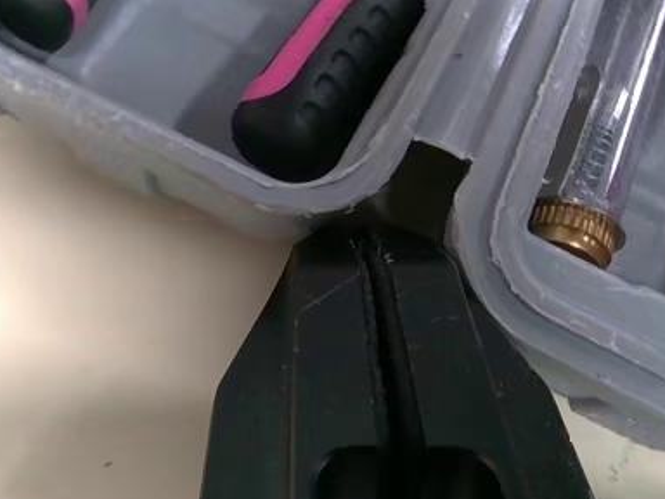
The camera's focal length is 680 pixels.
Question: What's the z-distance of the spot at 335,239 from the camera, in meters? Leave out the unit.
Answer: 0.085

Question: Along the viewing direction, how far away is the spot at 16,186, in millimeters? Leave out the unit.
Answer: 93

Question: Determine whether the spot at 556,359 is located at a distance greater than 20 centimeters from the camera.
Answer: Nope.

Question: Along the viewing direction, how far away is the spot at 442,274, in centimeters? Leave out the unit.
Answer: 8.0

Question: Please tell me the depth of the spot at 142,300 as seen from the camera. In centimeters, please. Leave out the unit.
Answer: 9.2

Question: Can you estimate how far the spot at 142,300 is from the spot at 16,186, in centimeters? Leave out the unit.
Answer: 2.4

